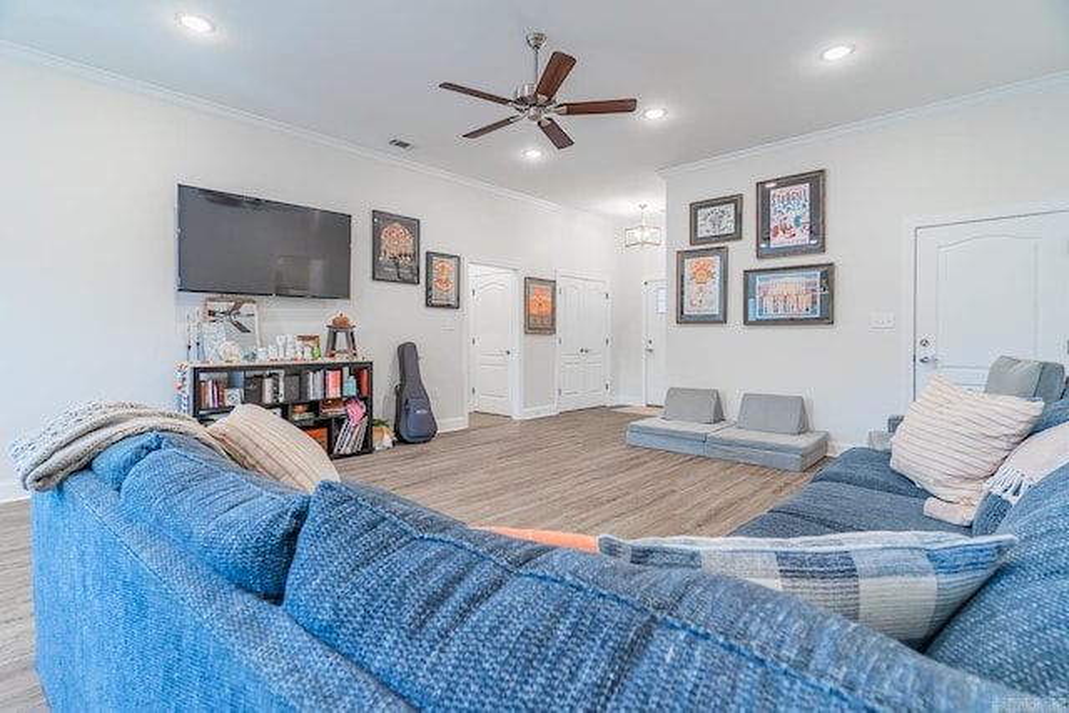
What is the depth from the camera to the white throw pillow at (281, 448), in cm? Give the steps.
Edge pixels: (228, 413), (338, 480)
Actual span across the view ~ 33.4 cm
Span in pixels = sqrt((338 - 228)**2 + (480 - 413)**2) = 129 px
Focal length ~ 510 px
Depth = focal length * actual span / span in pixels = 510 * 33.4 / 129 = 132.0 cm
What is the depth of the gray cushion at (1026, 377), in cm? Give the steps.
Edge pixels: (988, 371), (1065, 386)
Actual span across the view ~ 33.7 cm
Span in pixels = sqrt((1065 - 988)**2 + (386 - 371)**2) = 78 px
Depth = focal length * actual span / span in pixels = 510 * 33.7 / 78 = 220.3 cm
